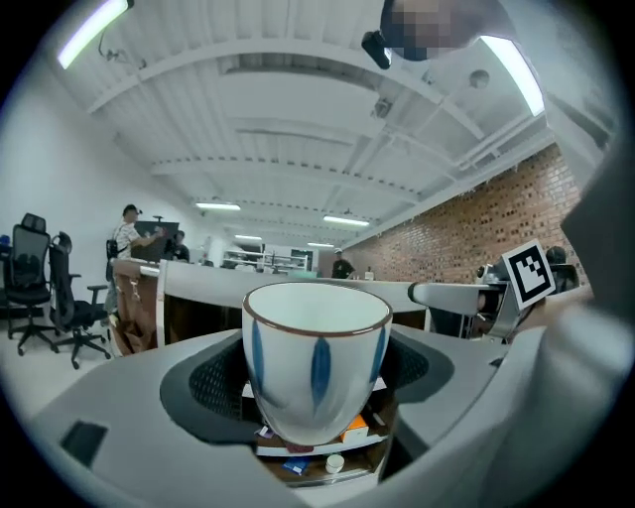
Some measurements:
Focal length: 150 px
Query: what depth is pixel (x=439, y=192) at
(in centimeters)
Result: Around 225.3 cm
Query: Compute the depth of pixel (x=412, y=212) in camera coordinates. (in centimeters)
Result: Around 298.7 cm
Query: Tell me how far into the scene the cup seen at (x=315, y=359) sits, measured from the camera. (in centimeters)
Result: Around 6.5 cm
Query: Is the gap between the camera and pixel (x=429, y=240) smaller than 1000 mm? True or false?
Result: False
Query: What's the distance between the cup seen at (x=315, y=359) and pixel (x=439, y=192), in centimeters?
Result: Around 341.8 cm
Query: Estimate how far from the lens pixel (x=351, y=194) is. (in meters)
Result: Around 3.193 m
